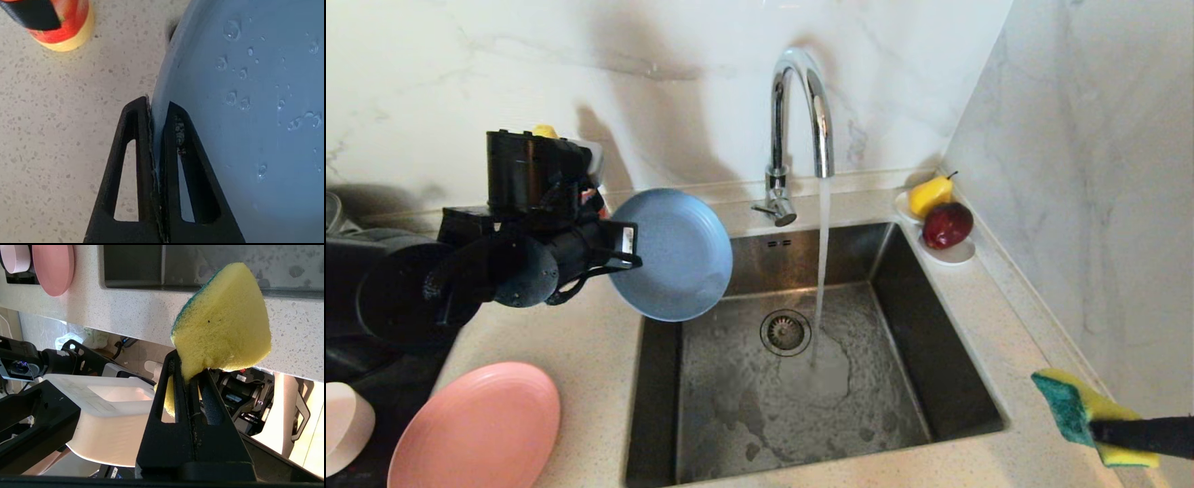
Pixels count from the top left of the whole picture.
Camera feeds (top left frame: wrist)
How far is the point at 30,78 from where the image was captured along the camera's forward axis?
301 mm

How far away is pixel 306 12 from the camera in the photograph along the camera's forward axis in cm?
17.2

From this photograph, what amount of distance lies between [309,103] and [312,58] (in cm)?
2.2

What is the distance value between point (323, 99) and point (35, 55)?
22.1 centimetres

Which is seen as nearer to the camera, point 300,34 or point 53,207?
point 300,34

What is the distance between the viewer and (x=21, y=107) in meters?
0.296

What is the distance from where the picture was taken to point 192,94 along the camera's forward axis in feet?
0.485

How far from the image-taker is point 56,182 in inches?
11.03

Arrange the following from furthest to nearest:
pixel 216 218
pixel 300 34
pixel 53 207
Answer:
1. pixel 53 207
2. pixel 300 34
3. pixel 216 218

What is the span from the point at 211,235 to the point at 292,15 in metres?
0.118

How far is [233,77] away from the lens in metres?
0.160

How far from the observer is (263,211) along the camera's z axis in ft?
0.629

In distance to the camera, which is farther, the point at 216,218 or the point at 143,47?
the point at 143,47

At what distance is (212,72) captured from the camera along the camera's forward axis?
153mm

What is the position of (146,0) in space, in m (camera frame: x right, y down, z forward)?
(-0.013, -0.101, 0.311)

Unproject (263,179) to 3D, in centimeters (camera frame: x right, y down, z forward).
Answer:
(4.9, 2.8, 18.7)

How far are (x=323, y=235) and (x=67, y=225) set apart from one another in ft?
0.556
